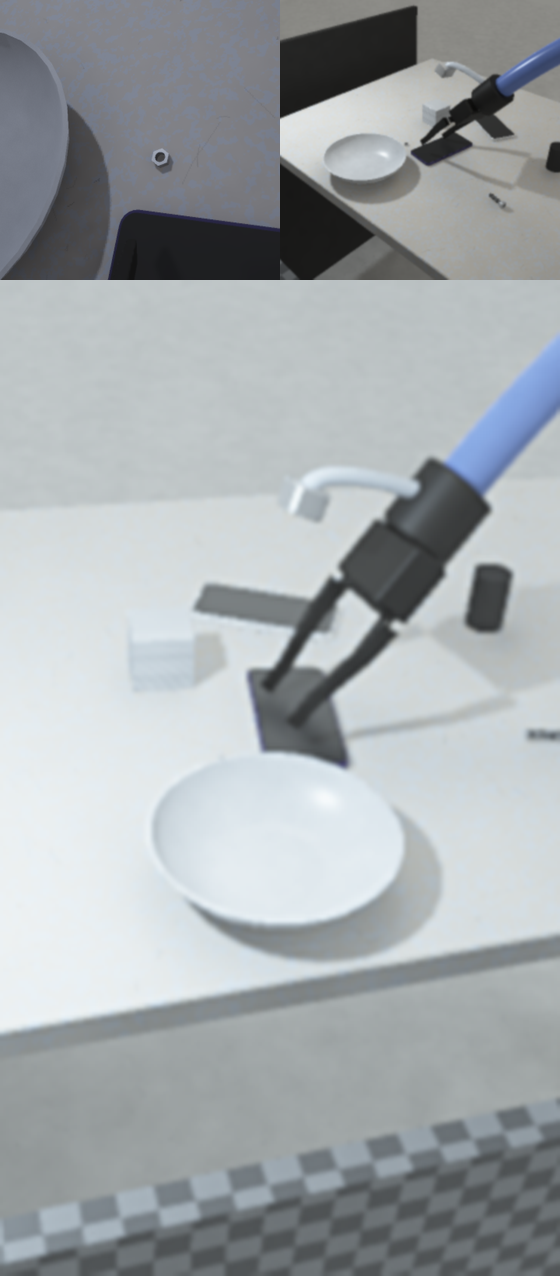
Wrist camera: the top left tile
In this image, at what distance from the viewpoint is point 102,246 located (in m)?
0.20

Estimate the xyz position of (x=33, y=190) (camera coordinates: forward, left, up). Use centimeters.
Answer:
(22.3, 6.6, -3.1)

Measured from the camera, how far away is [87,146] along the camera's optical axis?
22.9 centimetres

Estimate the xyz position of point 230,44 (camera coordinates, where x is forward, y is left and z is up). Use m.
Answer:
(0.222, -0.060, 0.063)

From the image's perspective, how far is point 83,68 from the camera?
0.831ft

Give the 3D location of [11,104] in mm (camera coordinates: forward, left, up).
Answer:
(254, 90, 25)

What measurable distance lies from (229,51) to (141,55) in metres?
0.06

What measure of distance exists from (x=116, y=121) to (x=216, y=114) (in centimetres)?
6.6

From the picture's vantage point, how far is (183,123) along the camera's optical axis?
0.21 meters

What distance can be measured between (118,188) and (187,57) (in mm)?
98

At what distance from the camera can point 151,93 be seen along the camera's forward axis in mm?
228

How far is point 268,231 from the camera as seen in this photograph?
16.7cm

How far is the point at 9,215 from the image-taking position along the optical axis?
22.4 cm

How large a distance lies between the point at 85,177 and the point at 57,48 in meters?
0.11

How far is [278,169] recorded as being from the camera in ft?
0.60

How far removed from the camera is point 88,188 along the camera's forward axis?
0.22 meters
